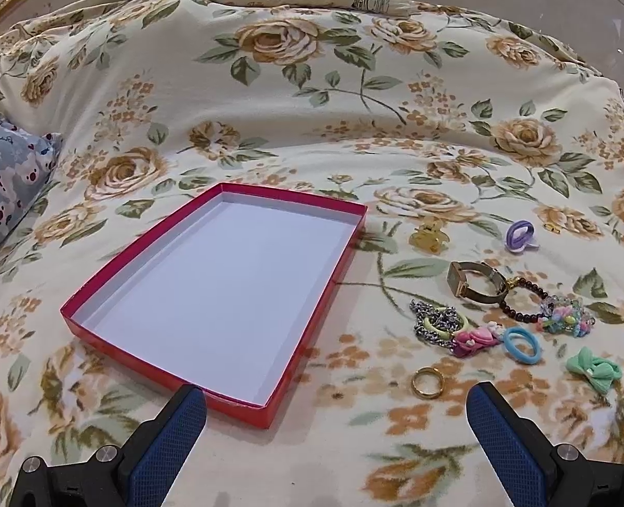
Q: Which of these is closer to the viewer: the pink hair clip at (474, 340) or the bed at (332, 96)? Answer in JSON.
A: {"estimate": "pink hair clip"}
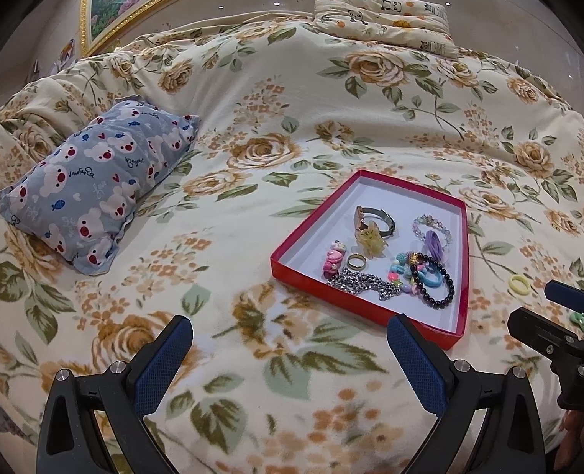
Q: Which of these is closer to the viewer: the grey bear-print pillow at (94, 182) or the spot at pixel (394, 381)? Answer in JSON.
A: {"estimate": "spot at pixel (394, 381)"}
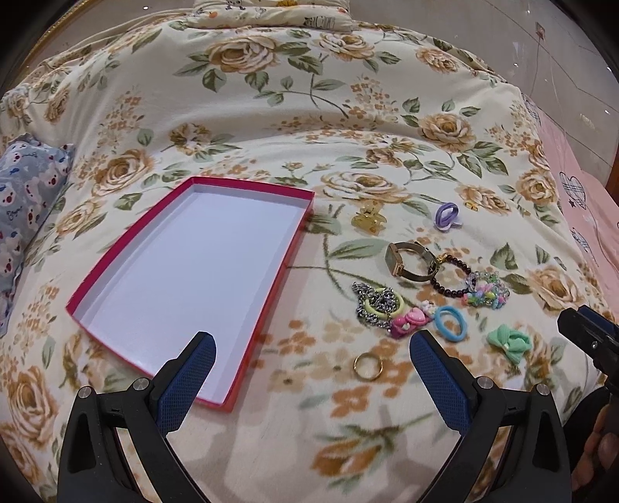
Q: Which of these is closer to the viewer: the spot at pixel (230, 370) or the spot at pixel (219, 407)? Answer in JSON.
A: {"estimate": "spot at pixel (219, 407)"}
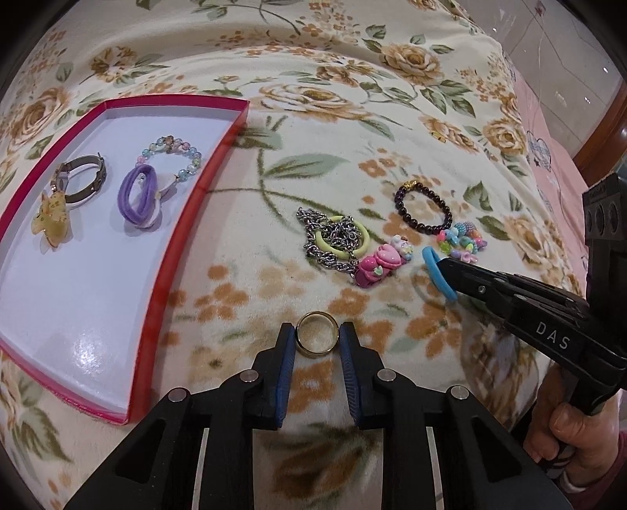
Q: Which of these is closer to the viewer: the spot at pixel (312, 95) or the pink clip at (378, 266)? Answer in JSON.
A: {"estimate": "pink clip at (378, 266)"}
